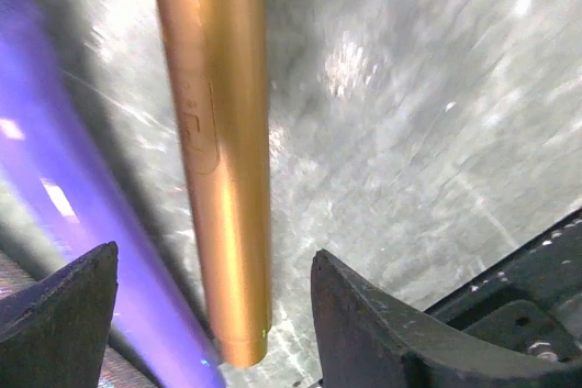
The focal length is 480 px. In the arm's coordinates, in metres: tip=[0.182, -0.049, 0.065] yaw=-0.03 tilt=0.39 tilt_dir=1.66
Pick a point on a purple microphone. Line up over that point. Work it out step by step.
Purple microphone: at (22, 154)
Going straight down, the gripper lands at: (221, 209)
Offset right in the picture ≈ -0.071 m
Offset up in the picture ≈ 0.020 m
Picture right, in the arm's axes = (cos(yaw), sin(yaw)) = (cos(-0.03), sin(-0.03)) = (1.000, -0.030)
Picture up, in the arm's axes = (-sin(yaw), cos(yaw)) = (0.030, 1.000)
Move = offset right * picture right + offset up * picture up = -0.071 * (1.000, -0.030) + 0.020 * (0.030, 1.000) = (-0.070, 0.022) m
Goal = tip + move = (0.182, -0.049) + (-0.070, 0.022) = (0.112, -0.027) m
Distance to move = sqrt((-0.070)^2 + 0.022^2) = 0.073 m
Lined up to begin with (within 0.02 m)? 0.073 >= 0.02, so no
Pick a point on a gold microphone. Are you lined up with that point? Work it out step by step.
Gold microphone: at (220, 99)
Going straight down, the gripper lands at: (221, 209)
Offset right in the picture ≈ 0.000 m
Offset up in the picture ≈ 0.043 m
Picture right, in the arm's axes = (cos(yaw), sin(yaw)) = (cos(-0.03), sin(-0.03)) = (1.000, -0.030)
Picture up, in the arm's axes = (-sin(yaw), cos(yaw)) = (0.030, 1.000)
Move = offset right * picture right + offset up * picture up = 0.000 * (1.000, -0.030) + 0.043 * (0.030, 1.000) = (0.001, 0.043) m
Goal = tip + move = (0.182, -0.049) + (0.001, 0.043) = (0.183, -0.006) m
Distance to move = sqrt(0.001^2 + 0.043^2) = 0.043 m
Lined up (within 0.02 m)? 0.043 >= 0.02, so no
